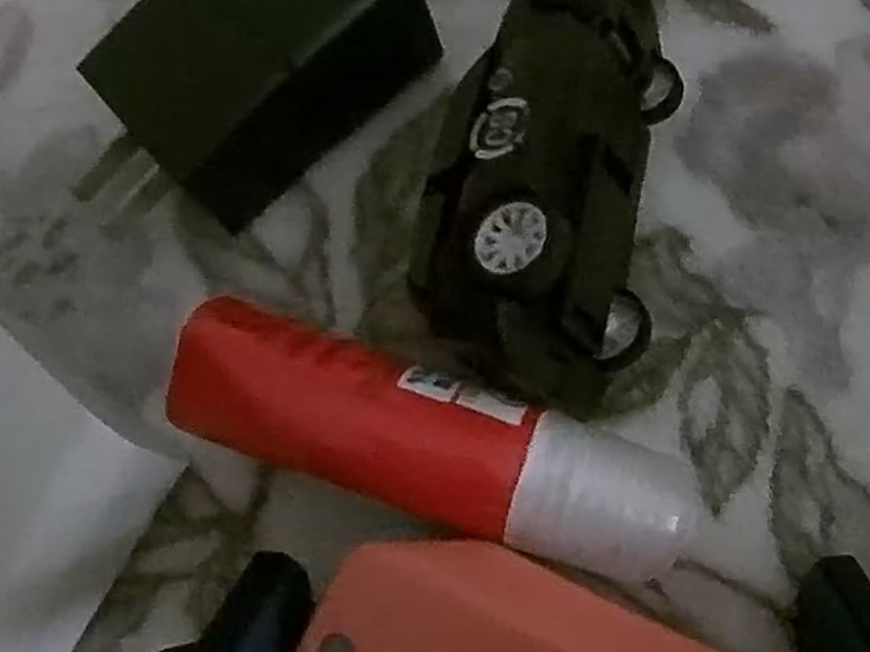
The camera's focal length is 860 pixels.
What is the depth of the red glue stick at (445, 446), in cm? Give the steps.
True span ~ 1.8 cm
Endpoints: (419, 518), (466, 389)
Span in the image = sqrt((466 - 419)**2 + (518 - 389)**2) = 137 px
Distance = focal length * true span / span in the image = 860 * 1.8 / 137 = 11.3 cm
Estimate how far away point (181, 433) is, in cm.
13.5
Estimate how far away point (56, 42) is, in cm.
16.5
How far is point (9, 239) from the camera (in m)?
0.150
